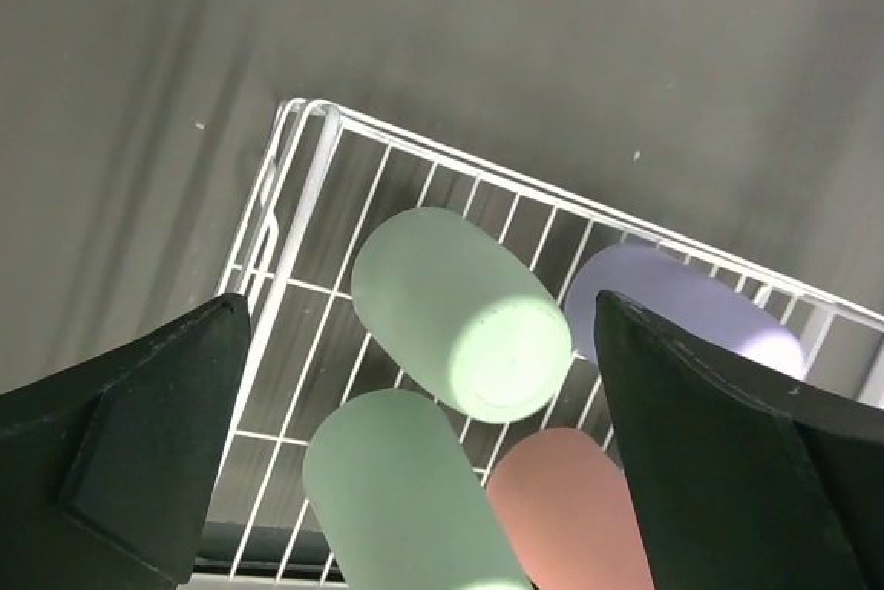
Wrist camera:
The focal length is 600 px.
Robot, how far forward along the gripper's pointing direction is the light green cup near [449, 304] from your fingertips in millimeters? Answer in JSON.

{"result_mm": 43}

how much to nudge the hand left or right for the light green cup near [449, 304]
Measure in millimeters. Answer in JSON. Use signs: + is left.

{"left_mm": -12}

